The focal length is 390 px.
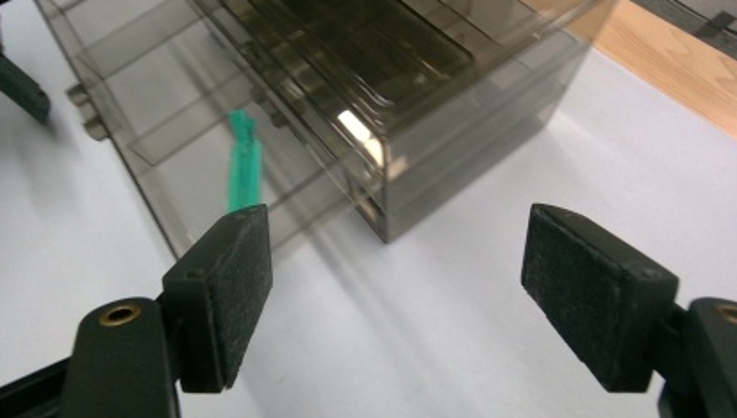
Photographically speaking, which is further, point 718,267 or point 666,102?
point 666,102

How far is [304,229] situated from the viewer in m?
0.157

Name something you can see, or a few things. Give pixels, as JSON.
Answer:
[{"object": "tinted box", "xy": [363, 109]}]

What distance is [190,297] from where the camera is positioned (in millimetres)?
66

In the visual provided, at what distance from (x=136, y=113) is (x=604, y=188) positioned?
0.323 meters

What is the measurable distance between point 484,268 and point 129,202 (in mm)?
227

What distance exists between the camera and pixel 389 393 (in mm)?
192

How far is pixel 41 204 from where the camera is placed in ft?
0.837

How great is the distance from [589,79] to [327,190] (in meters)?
0.220

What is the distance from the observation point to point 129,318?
6.4cm

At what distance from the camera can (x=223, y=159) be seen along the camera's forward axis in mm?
261

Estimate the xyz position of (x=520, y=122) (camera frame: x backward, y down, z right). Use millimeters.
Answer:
(-210, -47, 82)

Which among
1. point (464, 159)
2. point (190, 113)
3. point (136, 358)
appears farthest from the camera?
point (464, 159)

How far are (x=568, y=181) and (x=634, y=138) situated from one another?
0.055 m

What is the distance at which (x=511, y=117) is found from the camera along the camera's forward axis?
194 millimetres

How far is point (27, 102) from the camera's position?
251 mm

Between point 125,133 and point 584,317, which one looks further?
point 125,133

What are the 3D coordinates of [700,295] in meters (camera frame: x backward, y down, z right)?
(-0.201, 0.045, 0.173)
